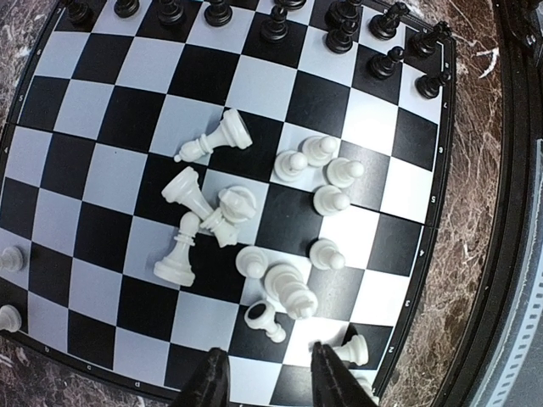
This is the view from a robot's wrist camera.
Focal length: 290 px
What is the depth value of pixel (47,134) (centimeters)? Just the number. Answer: 13.1
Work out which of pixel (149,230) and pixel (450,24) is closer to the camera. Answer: pixel (149,230)
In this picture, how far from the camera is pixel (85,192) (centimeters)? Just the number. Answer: 13.4
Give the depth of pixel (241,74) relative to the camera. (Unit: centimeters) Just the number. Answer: 14.2
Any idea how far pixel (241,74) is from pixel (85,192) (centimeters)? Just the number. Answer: 10.3
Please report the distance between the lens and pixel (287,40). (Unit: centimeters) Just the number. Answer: 14.4
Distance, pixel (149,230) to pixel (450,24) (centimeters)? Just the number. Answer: 27.0
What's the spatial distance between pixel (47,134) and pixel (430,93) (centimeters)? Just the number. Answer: 22.7
